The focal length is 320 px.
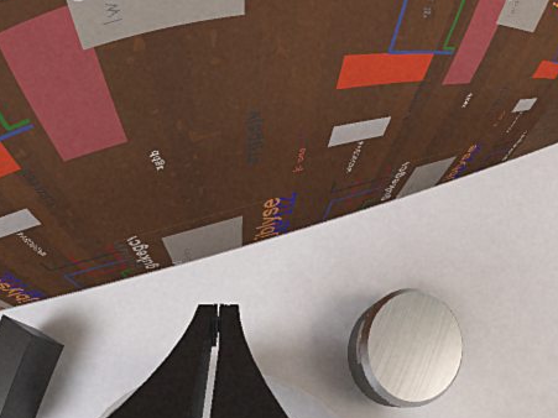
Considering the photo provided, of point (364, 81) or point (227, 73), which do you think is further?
point (364, 81)

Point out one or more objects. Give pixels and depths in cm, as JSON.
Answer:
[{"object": "can", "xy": [405, 349], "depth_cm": 19.1}, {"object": "block", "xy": [14, 376], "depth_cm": 13.6}]

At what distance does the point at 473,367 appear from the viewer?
0.719 feet

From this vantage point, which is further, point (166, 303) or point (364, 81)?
point (364, 81)

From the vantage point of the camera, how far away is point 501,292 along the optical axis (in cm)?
25.8

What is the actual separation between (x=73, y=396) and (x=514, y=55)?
1.974 feet

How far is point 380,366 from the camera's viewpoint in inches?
7.25

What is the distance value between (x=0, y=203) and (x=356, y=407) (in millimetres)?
347

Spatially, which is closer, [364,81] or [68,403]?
[68,403]

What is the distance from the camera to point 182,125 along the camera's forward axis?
0.812 feet

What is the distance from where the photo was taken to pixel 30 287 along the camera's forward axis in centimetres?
35.3

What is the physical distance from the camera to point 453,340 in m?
0.196

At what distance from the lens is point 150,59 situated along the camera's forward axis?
18.6cm

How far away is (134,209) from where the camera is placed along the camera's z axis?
12.29 inches

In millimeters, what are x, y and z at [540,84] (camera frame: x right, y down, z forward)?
(473, -218, 418)

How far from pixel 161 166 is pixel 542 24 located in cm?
51.4

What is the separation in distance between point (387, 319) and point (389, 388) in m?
0.046

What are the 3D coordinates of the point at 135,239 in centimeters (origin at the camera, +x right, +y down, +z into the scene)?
(-17.1, 3.6, 36.0)
